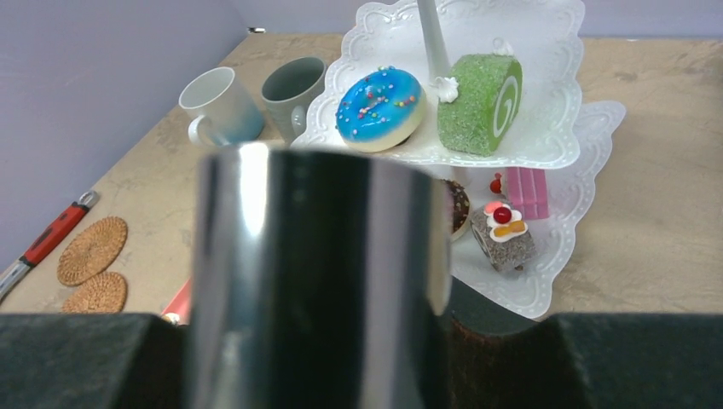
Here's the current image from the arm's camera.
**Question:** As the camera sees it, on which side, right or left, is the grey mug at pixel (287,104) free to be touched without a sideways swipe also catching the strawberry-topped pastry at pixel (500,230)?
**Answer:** Left.

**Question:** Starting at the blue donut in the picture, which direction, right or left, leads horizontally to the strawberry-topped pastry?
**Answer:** Right.

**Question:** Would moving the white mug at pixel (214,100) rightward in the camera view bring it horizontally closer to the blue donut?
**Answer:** Yes.

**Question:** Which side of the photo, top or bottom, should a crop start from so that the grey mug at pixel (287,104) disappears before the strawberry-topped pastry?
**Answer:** Top.

